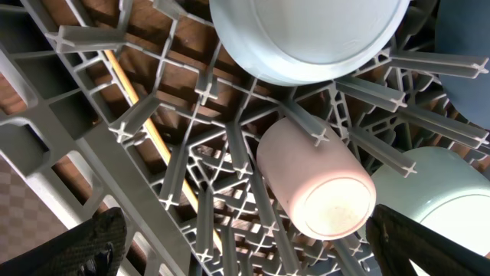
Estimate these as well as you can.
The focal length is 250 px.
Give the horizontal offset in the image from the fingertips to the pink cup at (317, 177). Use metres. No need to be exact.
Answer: 0.04 m right, more or less.
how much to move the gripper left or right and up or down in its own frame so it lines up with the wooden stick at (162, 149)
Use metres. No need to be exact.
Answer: You'd move 0.07 m left and 0.03 m down.
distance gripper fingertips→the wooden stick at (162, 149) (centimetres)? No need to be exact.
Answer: About 15 cm from the wooden stick at (162, 149).
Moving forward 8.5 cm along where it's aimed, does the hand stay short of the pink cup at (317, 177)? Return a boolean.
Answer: False
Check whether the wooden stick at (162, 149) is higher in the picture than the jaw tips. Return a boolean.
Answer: True.
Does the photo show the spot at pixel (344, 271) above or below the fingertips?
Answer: The spot at pixel (344, 271) appears below the fingertips in the photo.
